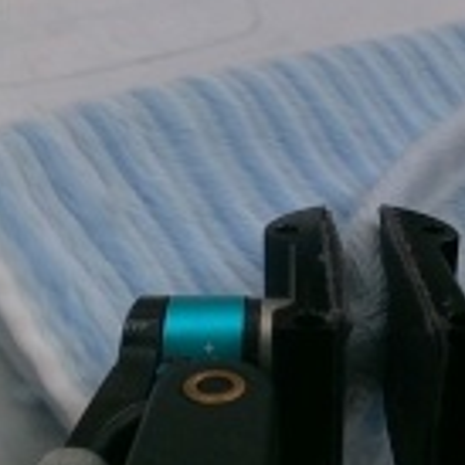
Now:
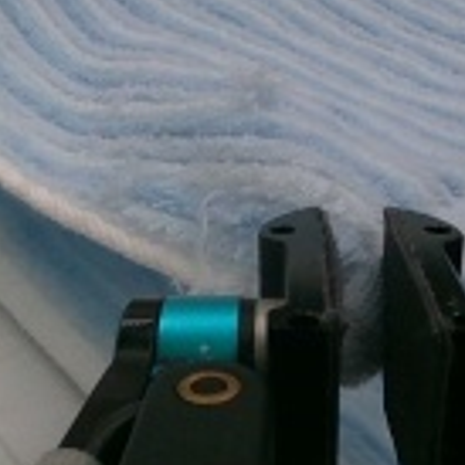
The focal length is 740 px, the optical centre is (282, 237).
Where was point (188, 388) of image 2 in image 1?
on the gripper
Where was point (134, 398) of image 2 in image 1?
on the gripper
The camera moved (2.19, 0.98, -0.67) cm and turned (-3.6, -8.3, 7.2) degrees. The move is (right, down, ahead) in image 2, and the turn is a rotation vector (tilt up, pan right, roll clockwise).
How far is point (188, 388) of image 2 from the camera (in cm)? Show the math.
In image 1: it moves with the camera, so can't triangulate
Estimated depth ≈ 7.0 cm
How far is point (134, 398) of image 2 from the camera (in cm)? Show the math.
In image 1: it moves with the camera, so can't triangulate
Estimated depth ≈ 7.6 cm
